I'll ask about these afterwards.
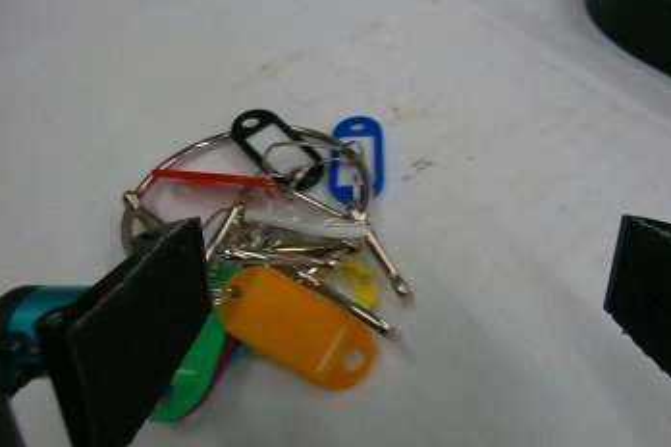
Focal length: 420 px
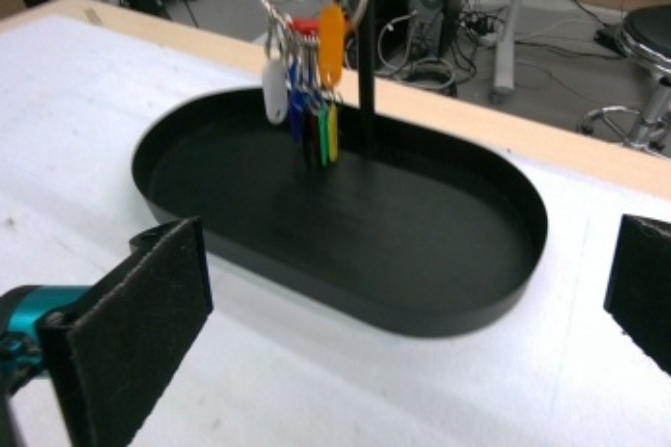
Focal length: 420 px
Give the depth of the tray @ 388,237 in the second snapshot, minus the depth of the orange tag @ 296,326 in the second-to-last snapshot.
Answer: 17.2 centimeters
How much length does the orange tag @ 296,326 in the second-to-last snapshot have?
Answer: about 4.9 centimeters
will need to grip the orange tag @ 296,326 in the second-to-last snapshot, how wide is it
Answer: about 2.2 centimeters
